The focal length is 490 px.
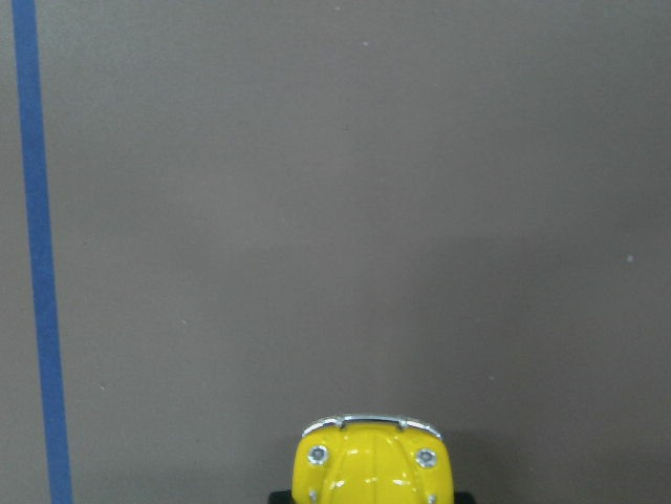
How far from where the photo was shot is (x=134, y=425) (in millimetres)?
210

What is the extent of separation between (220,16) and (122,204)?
0.087m

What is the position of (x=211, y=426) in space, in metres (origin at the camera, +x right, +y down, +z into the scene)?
(-0.053, 0.074, 0.208)

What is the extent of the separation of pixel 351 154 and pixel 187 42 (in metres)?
0.081

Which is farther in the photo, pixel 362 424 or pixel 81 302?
pixel 81 302

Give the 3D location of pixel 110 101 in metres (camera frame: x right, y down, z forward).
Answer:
(-0.093, -0.063, 0.200)

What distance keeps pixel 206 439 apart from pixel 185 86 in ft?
0.486

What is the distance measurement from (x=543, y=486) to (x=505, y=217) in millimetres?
114

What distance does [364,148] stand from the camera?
19.7 cm

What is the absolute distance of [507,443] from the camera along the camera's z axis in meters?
0.203

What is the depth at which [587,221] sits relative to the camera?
0.641ft

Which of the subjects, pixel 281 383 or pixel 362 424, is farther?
pixel 281 383

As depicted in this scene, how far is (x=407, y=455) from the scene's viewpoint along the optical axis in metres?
0.137

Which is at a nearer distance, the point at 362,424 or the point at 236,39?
the point at 362,424

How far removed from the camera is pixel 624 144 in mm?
193

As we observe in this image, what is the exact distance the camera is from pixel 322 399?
205mm

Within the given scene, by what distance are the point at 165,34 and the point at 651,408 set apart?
0.252m

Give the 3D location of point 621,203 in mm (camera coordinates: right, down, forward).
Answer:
(114, -20, 194)

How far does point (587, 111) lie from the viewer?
0.632 feet

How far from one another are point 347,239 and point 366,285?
20 mm

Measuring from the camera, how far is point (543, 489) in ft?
0.670
